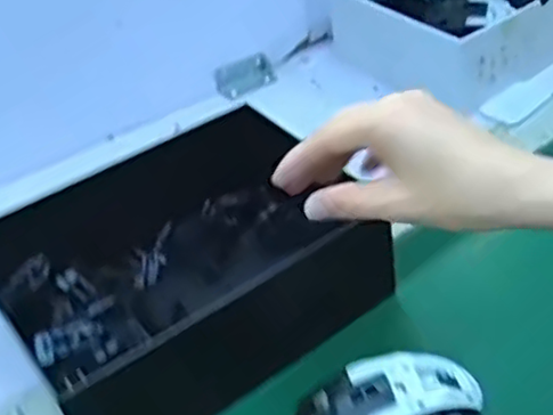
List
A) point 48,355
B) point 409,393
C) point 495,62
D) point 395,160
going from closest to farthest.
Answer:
point 395,160, point 409,393, point 48,355, point 495,62

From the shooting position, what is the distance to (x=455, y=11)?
2.391 feet

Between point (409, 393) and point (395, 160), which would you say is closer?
point (395, 160)

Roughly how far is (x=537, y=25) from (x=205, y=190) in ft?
1.18

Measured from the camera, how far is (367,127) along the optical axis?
0.35 metres

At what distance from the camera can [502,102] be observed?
0.69m

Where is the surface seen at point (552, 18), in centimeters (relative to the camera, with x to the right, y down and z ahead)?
(27.9, -19.1, 71.5)

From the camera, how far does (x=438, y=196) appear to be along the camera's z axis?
342mm

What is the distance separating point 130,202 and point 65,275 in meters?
0.07

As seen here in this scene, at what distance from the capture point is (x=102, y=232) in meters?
0.60

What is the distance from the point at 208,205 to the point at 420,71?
0.25 metres

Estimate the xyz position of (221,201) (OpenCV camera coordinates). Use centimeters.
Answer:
(-4.0, -0.6, 62.3)

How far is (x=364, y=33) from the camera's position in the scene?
0.75m

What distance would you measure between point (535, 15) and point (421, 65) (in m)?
0.12

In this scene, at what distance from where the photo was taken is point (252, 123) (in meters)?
0.62

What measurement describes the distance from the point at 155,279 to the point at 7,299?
0.324 feet

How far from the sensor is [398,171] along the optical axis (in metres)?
0.35

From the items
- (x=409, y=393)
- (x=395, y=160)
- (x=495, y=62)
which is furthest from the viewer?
(x=495, y=62)

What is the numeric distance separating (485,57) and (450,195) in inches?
14.68

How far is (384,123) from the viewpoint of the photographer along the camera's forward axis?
1.137 ft

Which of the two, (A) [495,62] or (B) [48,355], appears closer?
(B) [48,355]

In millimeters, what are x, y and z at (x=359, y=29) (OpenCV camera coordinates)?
(88, -183, 755)
